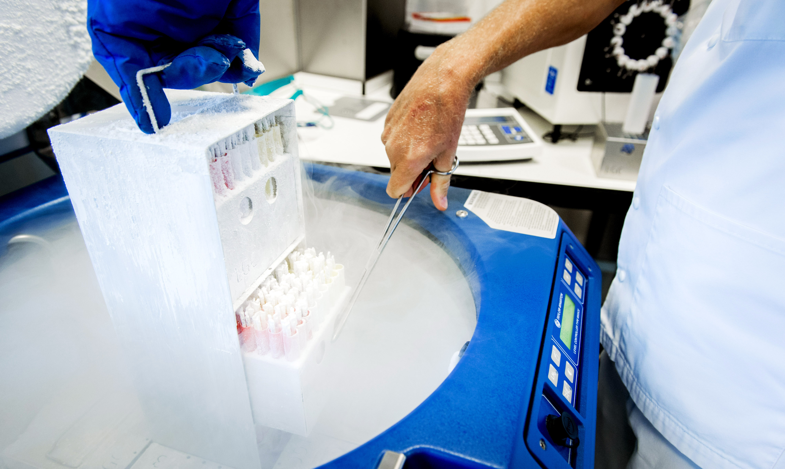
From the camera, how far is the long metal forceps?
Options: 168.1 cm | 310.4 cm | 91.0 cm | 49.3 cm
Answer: 49.3 cm
